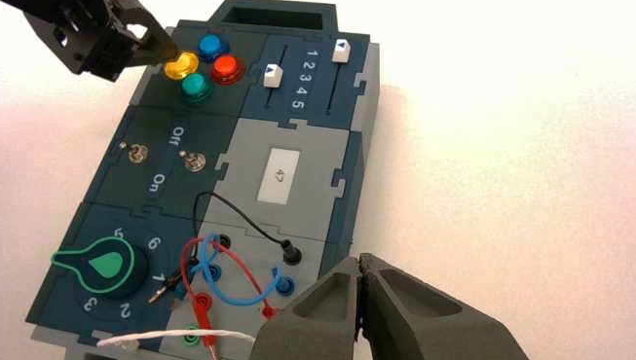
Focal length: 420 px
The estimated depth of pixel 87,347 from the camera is 296 millimeters.
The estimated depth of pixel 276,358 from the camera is 71 millimeters.
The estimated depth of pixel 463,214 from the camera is 392 millimeters.
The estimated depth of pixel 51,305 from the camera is 313 millimeters.
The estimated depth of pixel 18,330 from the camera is 401 millimeters.
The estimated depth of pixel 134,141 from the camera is 373 millimeters.
